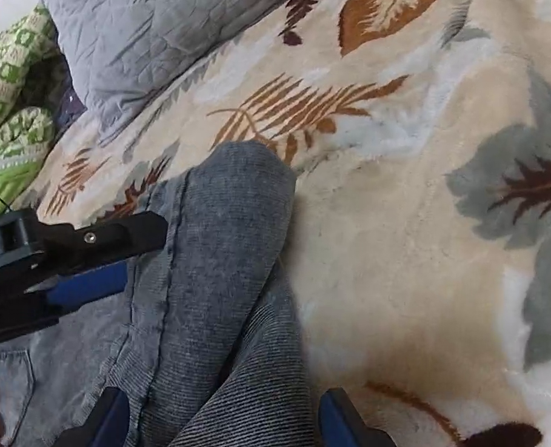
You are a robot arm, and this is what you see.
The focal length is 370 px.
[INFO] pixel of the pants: (213, 291)
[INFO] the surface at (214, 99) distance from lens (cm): 37
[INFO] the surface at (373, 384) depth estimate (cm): 13
